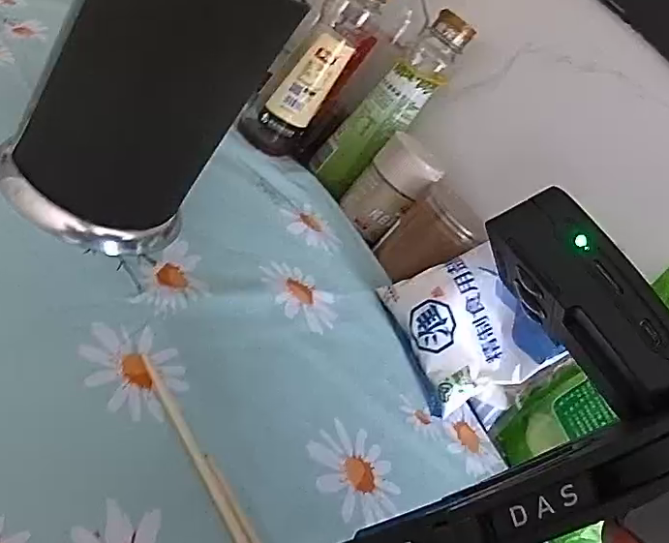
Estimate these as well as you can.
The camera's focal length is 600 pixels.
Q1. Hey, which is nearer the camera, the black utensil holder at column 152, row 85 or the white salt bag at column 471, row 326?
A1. black utensil holder

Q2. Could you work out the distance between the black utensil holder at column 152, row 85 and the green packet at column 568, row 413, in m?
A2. 0.356

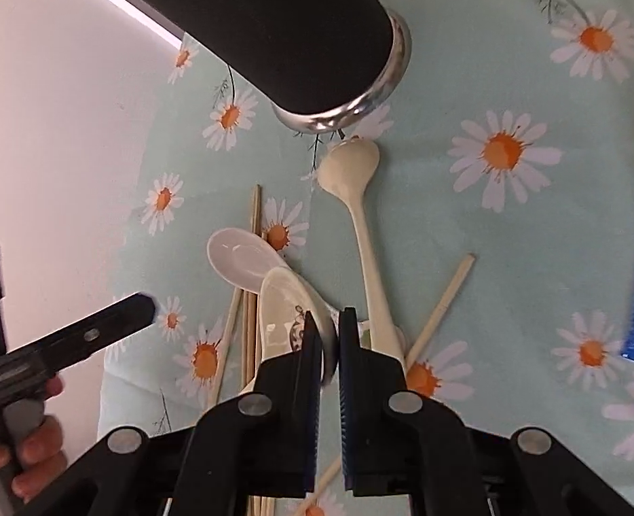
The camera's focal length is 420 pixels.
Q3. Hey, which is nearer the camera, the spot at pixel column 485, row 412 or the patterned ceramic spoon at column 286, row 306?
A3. patterned ceramic spoon at column 286, row 306

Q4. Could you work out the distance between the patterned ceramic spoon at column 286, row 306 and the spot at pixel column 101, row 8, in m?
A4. 1.755

